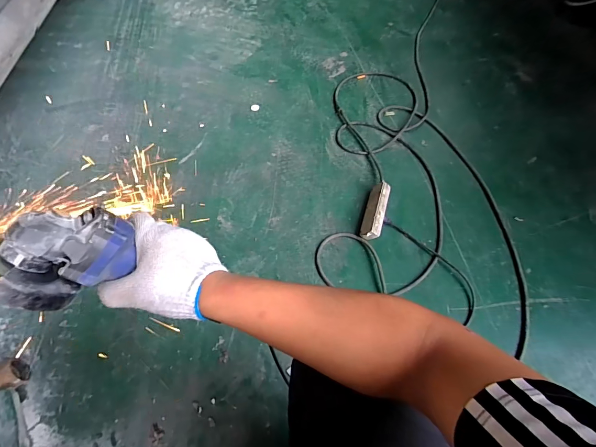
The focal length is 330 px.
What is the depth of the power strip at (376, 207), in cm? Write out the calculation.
Edge pixels: (383, 180), (368, 239)
Actual size ~ 17.0 cm
Apparent size = sqrt((383 - 368)**2 + (239 - 180)**2) = 61 px
Distance from the camera = focal length * actual size / apparent size = 330 * 17.0 / 61 = 92.0 cm
